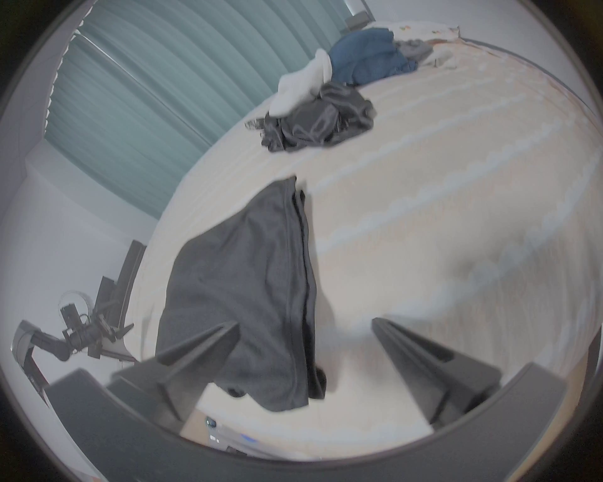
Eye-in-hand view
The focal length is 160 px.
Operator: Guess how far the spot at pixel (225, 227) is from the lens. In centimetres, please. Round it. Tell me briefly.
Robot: Roughly 23 centimeters.
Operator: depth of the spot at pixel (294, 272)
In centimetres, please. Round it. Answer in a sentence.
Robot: It's about 14 centimeters away.
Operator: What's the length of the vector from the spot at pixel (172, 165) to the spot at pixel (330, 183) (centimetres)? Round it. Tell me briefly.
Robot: Around 212 centimeters.
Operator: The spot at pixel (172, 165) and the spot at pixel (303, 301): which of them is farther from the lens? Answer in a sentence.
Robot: The more distant is the spot at pixel (172, 165).
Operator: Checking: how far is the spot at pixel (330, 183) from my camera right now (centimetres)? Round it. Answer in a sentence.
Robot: That's 18 centimeters.
